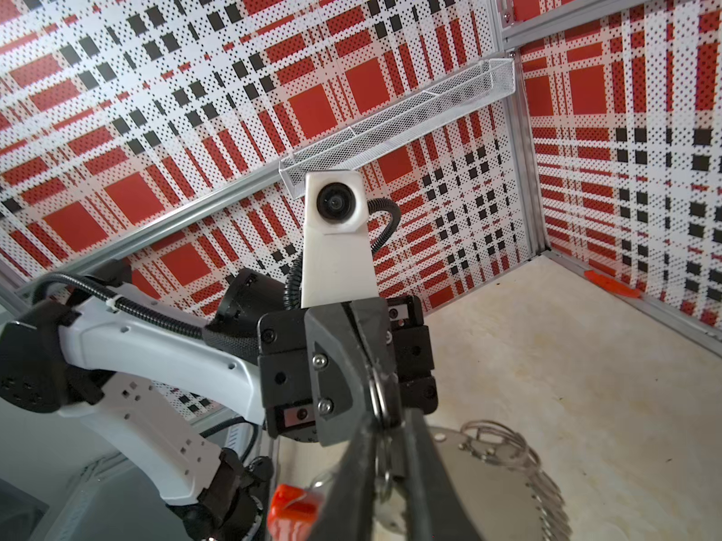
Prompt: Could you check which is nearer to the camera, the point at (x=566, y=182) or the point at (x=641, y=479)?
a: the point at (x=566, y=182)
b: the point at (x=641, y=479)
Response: b

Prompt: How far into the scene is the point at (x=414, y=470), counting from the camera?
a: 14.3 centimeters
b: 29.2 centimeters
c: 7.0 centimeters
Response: c

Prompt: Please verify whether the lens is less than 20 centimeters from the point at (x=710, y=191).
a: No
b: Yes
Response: a

